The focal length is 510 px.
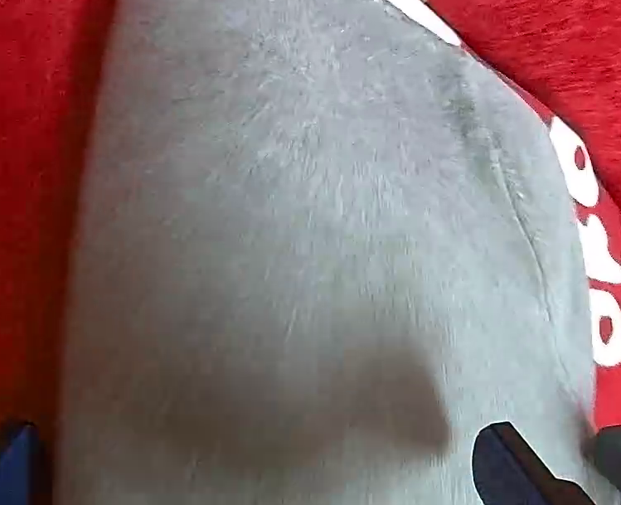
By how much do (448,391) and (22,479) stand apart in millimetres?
104

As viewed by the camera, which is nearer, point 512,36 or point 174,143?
point 174,143

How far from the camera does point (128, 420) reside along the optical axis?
8.7 cm

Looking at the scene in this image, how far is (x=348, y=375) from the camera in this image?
0.11 meters

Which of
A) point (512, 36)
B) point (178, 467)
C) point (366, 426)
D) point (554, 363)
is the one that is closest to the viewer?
point (178, 467)

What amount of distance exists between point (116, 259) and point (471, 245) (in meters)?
0.11

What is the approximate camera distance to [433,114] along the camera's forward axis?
174 millimetres

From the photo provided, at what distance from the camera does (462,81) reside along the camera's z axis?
7.75 inches

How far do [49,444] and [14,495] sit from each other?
2.2 cm

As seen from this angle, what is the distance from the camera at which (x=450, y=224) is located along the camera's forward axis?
0.15 m

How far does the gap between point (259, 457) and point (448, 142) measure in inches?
4.93

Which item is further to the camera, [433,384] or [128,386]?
[433,384]

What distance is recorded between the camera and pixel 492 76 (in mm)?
216

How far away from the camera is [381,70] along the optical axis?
0.536 feet

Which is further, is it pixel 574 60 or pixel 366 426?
pixel 574 60

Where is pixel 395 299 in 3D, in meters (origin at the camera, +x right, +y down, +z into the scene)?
(0.021, 0.011, 0.125)

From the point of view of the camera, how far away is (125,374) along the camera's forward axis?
8.9 cm

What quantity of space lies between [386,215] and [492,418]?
0.215 ft

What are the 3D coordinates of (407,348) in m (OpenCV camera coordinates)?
(0.024, 0.023, 0.123)

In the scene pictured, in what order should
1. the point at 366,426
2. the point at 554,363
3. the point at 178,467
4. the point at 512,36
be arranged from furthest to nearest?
the point at 512,36, the point at 554,363, the point at 366,426, the point at 178,467

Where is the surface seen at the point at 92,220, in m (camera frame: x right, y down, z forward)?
(-0.045, -0.007, 0.100)

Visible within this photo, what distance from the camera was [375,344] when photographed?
117 mm

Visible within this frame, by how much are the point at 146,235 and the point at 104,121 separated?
32 mm
